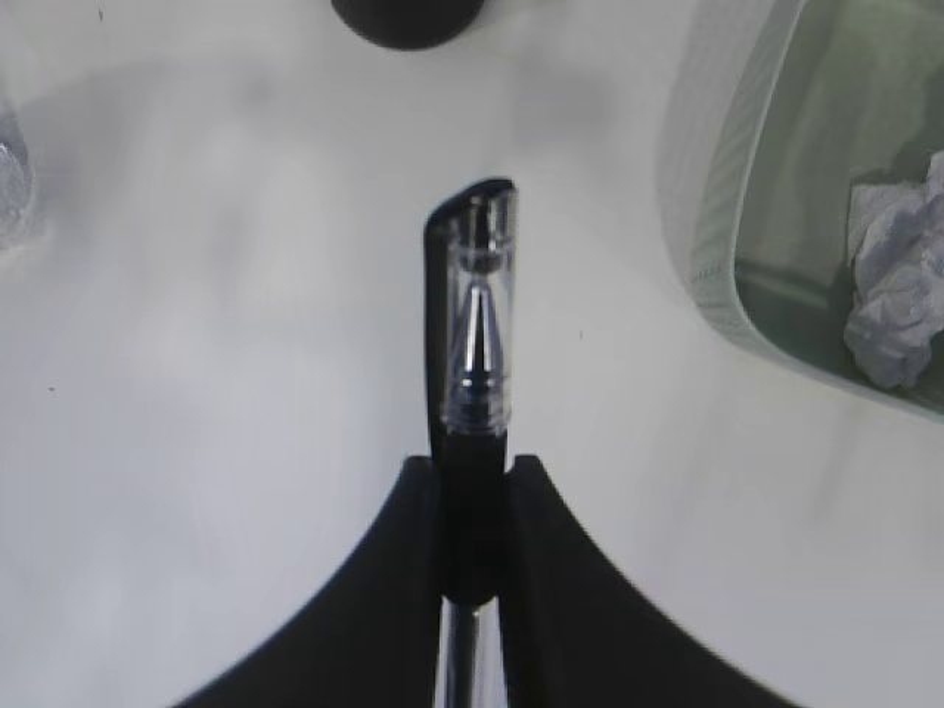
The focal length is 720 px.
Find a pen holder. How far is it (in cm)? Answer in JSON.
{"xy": [401, 33], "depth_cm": 32.4}
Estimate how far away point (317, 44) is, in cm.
34.3
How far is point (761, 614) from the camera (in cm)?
32.9
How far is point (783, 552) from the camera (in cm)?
33.0
